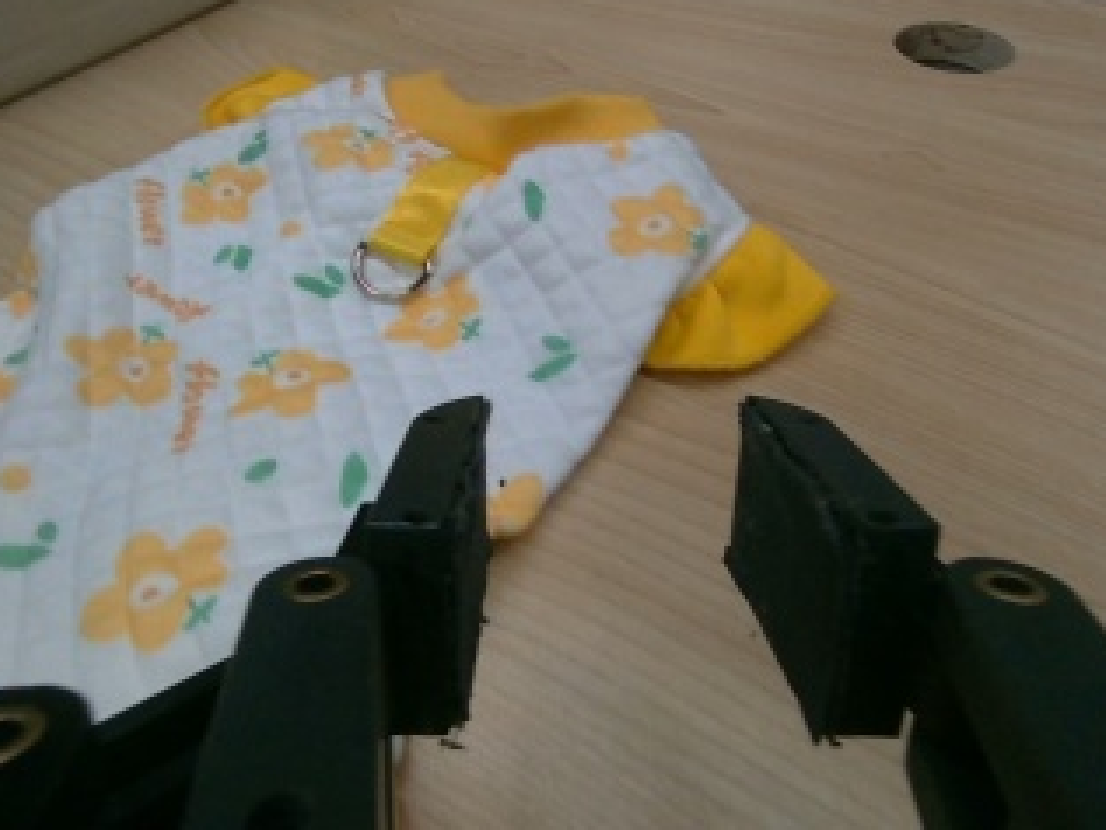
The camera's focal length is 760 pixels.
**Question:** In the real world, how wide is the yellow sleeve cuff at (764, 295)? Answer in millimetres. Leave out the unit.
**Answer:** 28

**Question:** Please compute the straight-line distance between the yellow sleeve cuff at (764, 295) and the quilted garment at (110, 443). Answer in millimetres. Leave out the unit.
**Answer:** 173

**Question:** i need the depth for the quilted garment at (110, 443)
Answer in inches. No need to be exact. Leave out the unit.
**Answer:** 7

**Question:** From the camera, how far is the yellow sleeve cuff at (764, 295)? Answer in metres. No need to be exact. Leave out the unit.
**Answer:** 0.21

